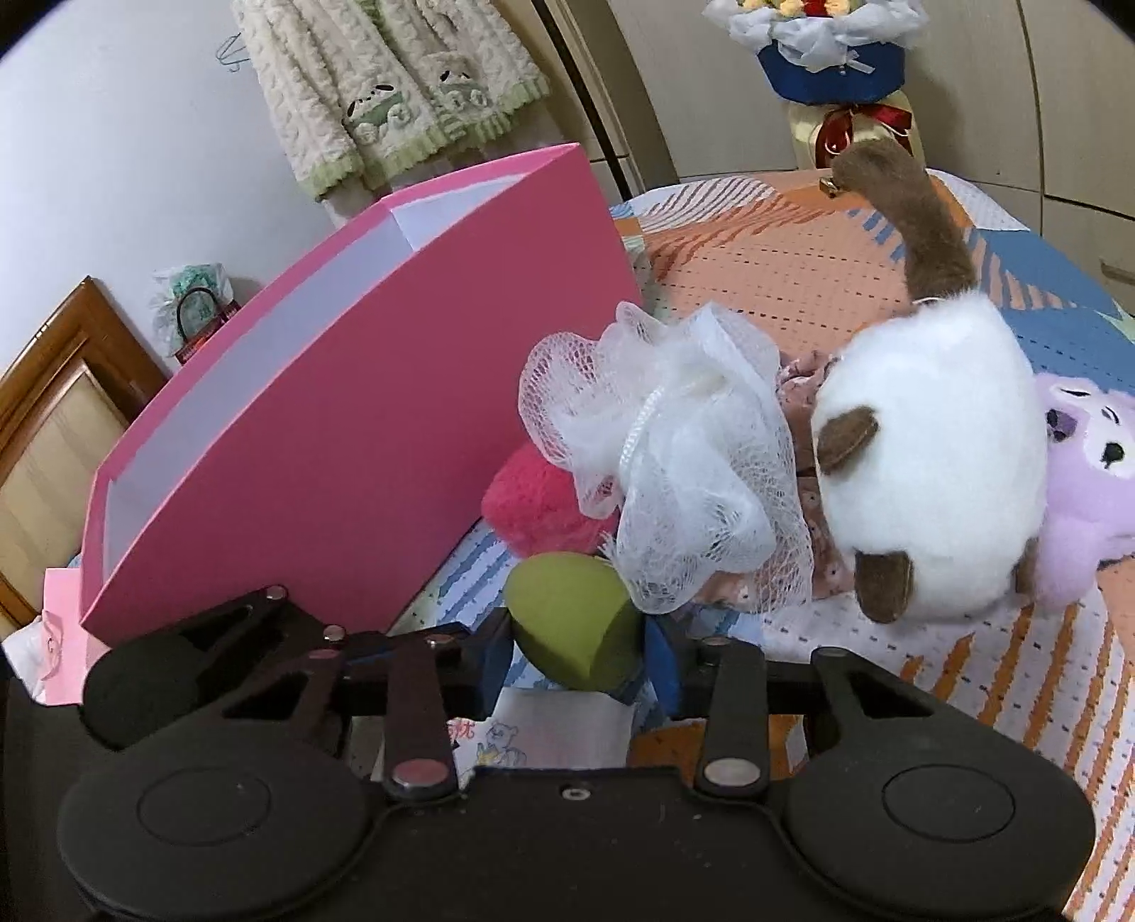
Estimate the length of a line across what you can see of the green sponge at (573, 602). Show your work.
True size ≈ 3.5 cm
Edges: (568, 687), (576, 554)
Size in pixels = √((576 - 568)² + (687 - 554)²) = 133 px
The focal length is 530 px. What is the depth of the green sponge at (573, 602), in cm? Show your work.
Distance = focal length · true size / size in pixels = 530 · 3.5 / 133 = 13.9 cm
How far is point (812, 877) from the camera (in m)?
0.039
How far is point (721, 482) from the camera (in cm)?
11.6
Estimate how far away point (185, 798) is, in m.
0.042
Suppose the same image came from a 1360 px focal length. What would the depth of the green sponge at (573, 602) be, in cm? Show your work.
Distance = focal length · true size / size in pixels = 1360 · 3.5 / 133 = 35.8 cm
